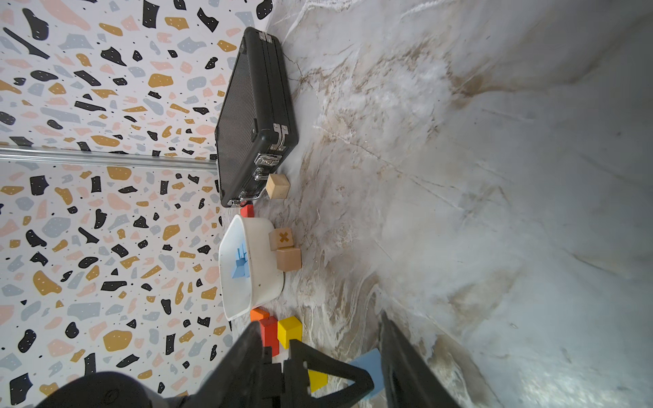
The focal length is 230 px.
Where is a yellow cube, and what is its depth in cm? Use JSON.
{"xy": [289, 326], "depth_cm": 35.9}
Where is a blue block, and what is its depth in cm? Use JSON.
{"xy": [368, 361], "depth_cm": 22.4}
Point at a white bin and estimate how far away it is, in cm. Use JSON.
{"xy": [236, 292], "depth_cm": 56.4}
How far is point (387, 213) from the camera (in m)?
0.223
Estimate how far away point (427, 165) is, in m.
0.190
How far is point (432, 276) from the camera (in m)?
0.188
